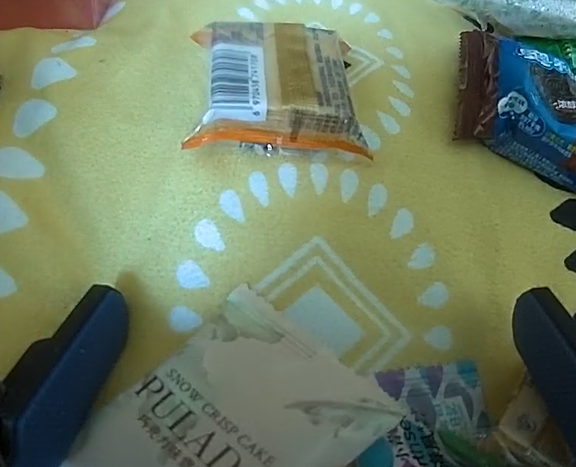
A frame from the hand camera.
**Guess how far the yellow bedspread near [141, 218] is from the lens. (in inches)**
4.5 in

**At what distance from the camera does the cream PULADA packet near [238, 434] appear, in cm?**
8.9 cm

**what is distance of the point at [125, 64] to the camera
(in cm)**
14.3 cm

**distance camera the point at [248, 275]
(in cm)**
11.2 cm

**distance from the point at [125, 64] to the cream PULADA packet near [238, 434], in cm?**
12.2 cm

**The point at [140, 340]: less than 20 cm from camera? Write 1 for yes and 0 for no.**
1

